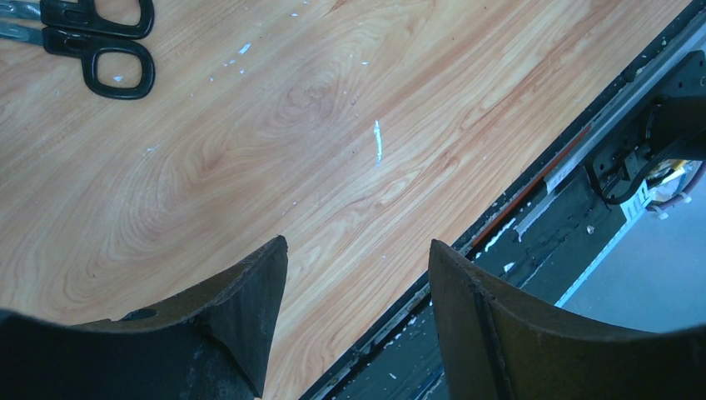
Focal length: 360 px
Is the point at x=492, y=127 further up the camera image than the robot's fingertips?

Yes.

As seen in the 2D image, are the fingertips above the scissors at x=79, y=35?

No.

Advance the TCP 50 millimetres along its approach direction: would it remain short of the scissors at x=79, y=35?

yes

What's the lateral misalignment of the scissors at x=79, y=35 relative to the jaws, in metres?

About 0.140 metres to the left.

